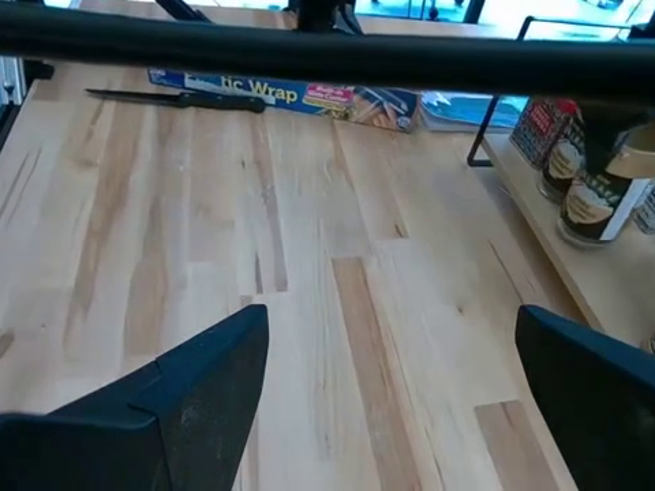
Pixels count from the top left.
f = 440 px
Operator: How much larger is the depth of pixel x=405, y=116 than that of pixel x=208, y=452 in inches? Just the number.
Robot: 19
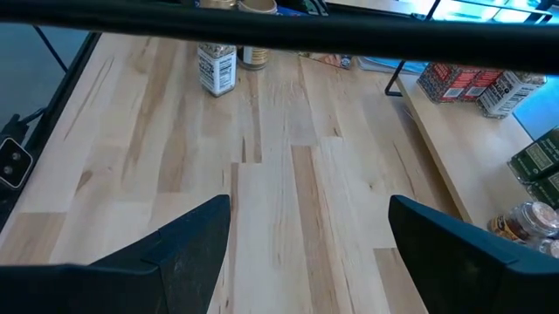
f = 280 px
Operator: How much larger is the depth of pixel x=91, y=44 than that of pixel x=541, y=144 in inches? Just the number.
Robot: 4
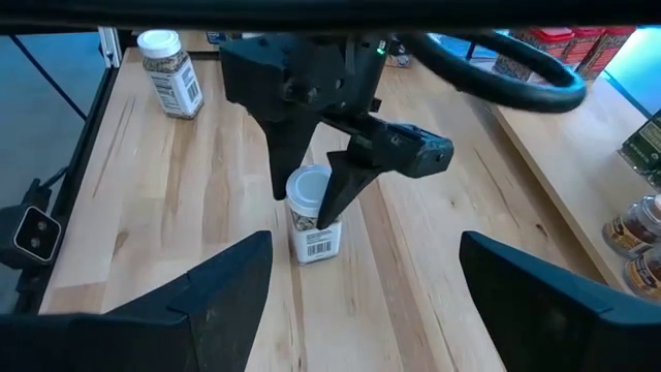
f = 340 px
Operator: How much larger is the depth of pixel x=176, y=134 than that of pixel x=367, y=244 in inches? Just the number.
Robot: 3
